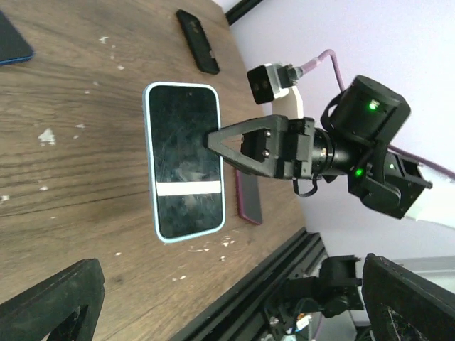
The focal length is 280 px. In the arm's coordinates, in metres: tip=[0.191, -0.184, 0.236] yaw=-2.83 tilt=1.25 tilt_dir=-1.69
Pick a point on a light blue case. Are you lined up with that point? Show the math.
Light blue case: pixel (152, 185)
Going straight down, the gripper lands at: (1, 327)
Offset right in the picture ≈ 0.044 m
Offset up in the picture ≈ 0.110 m
Picture right, in the arm's axes = (cos(yaw), sin(yaw)) = (cos(-2.83), sin(-2.83)) = (-0.952, -0.307)
Picture up, in the arm's axes = (-sin(yaw), cos(yaw)) = (0.307, -0.952)
Move = offset right · picture right + offset up · picture up = 0.044 · (-0.952, -0.307) + 0.110 · (0.307, -0.952) = (-0.008, -0.118) m
Target = tip + move = (0.191, -0.184) + (-0.008, -0.118) = (0.183, -0.302) m
Length of the move = √((-0.008)² + (-0.118)²) = 0.118 m
Lined up (within 0.02 m)? 0.118 ≥ 0.02, so no
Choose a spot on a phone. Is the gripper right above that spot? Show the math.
Phone: pixel (180, 110)
Going straight down, the gripper lands at: (1, 327)
Offset right in the picture ≈ 0.035 m
Offset up in the picture ≈ 0.173 m
Picture right, in the arm's axes = (cos(yaw), sin(yaw)) = (cos(-2.83), sin(-2.83)) = (-0.952, -0.307)
Picture up, in the arm's axes = (-sin(yaw), cos(yaw)) = (0.307, -0.952)
Move = offset right · picture right + offset up · picture up = 0.035 · (-0.952, -0.307) + 0.173 · (0.307, -0.952) = (0.020, -0.175) m
Target = tip + move = (0.191, -0.184) + (0.020, -0.175) = (0.211, -0.359) m
Length of the move = √(0.020² + (-0.175)²) = 0.176 m
Lined up (within 0.02 m)? 0.176 ≥ 0.02, so no
